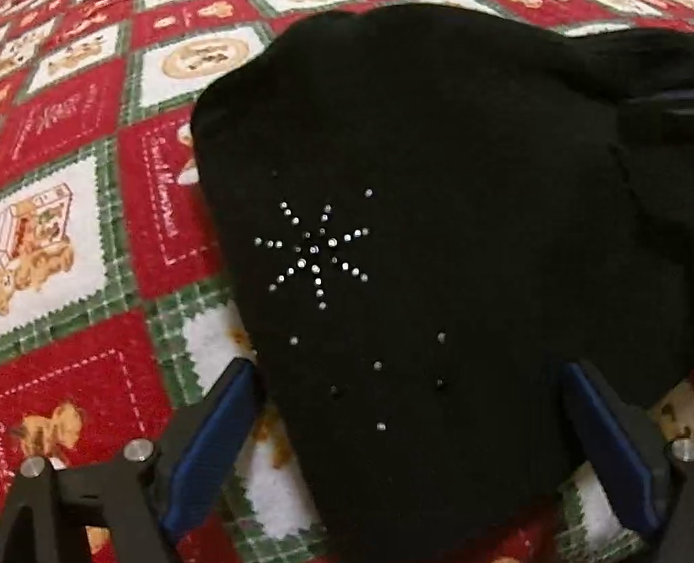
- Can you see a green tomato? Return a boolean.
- False
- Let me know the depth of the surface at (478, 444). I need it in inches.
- ~3.6 in.
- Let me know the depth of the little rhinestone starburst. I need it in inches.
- ~4.3 in.
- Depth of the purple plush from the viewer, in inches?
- Not in frame.
